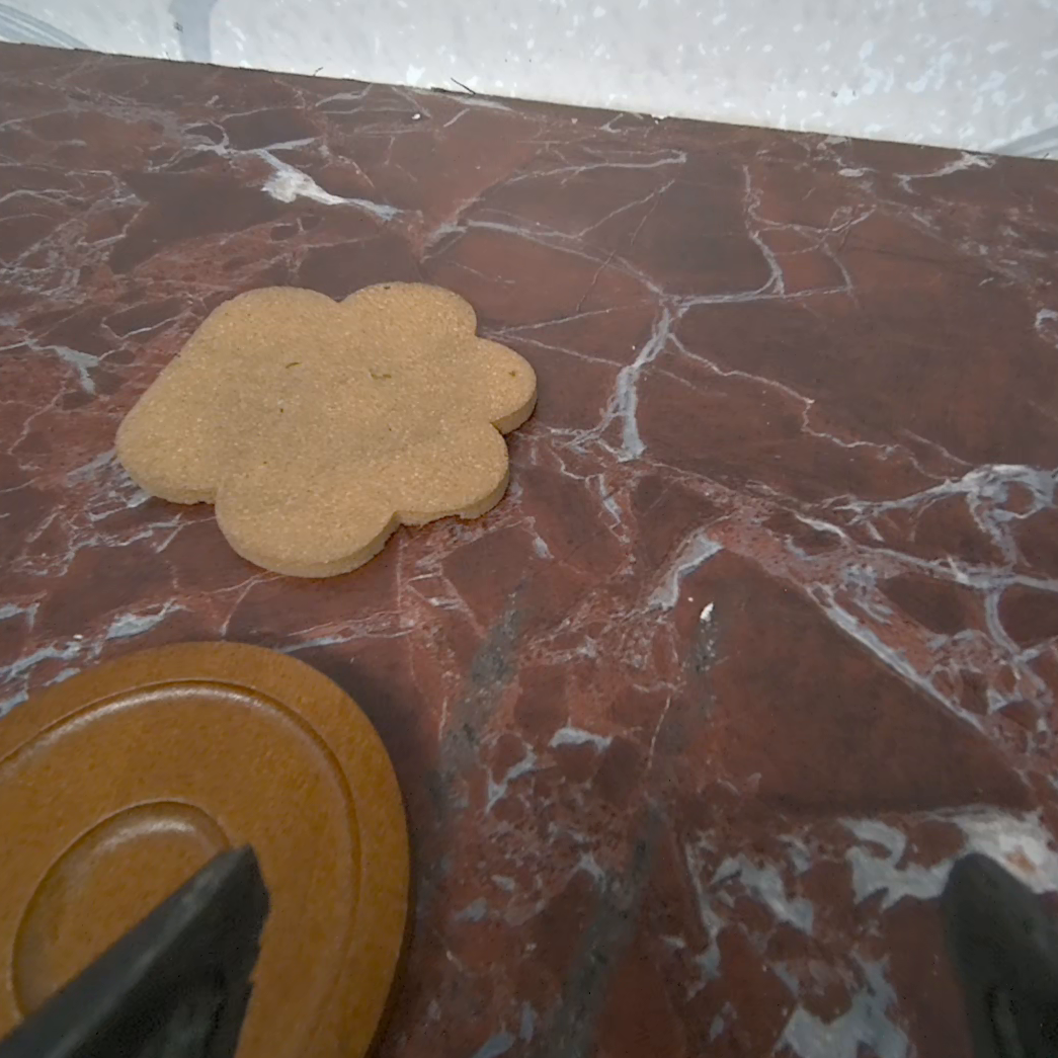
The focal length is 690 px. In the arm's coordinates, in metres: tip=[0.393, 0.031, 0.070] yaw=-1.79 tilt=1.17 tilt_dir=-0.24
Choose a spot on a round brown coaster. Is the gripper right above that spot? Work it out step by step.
Round brown coaster: pixel (188, 751)
Going straight down, the gripper lands at: (570, 959)
Offset right in the image: about -0.086 m
Offset up in the image: about 0.035 m
Image right, in the arm's axes = (cos(yaw), sin(yaw)) = (cos(-1.79), sin(-1.79)) = (-0.217, -0.976)
Image up, in the arm's axes = (-sin(yaw), cos(yaw)) = (0.976, -0.217)
Move = offset right * image right + offset up * image up = -0.086 * (-0.217, -0.976) + 0.035 * (0.976, -0.217) = (0.053, 0.076) m
Goal = tip + move = (0.393, 0.031) + (0.053, 0.076) = (0.446, 0.107) m
Length of the move = sqrt(0.053^2 + 0.076^2) = 0.093 m
Lined up (within 0.02 m)? 0.093 >= 0.02, so no
